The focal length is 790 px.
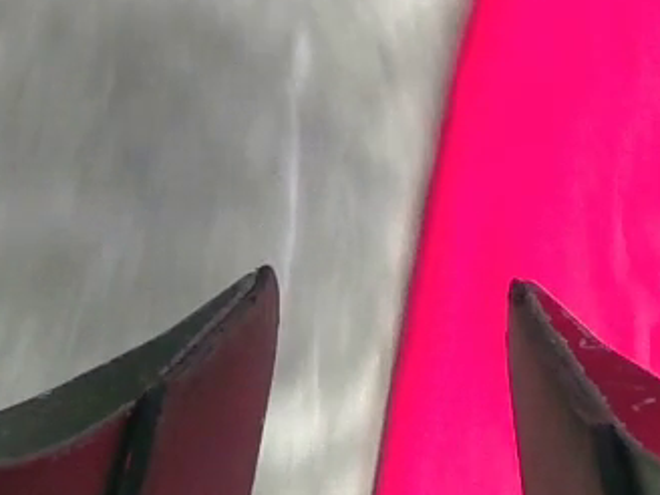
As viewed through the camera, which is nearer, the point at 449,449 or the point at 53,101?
the point at 53,101

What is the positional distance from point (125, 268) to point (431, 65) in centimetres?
8.6

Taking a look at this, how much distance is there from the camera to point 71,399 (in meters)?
0.09

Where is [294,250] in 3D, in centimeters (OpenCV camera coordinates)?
(-0.8, 0.1, 19.6)

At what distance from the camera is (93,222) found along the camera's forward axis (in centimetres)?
16.9

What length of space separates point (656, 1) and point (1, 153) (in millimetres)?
170

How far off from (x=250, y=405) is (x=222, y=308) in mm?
22

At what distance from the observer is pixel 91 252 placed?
17.2 cm

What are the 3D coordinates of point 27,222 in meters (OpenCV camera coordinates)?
(-0.059, -0.005, 0.163)

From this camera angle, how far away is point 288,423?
220mm

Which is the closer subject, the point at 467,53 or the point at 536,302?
the point at 536,302

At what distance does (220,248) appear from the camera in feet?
0.61

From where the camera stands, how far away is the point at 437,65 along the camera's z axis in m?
0.19

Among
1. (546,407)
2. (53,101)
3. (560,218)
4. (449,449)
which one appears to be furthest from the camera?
(449,449)

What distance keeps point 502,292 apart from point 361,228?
0.178 ft

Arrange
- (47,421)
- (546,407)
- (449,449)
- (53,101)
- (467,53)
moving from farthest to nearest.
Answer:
1. (449,449)
2. (467,53)
3. (53,101)
4. (546,407)
5. (47,421)

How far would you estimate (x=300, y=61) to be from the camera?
6.92 inches

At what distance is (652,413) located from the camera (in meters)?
0.08

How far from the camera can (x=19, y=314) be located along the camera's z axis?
0.17 metres

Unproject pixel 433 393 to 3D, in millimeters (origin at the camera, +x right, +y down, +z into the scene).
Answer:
(31, 44, 237)

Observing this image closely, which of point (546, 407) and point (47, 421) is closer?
point (47, 421)

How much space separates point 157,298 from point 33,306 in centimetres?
2.6

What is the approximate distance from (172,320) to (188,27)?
68 mm
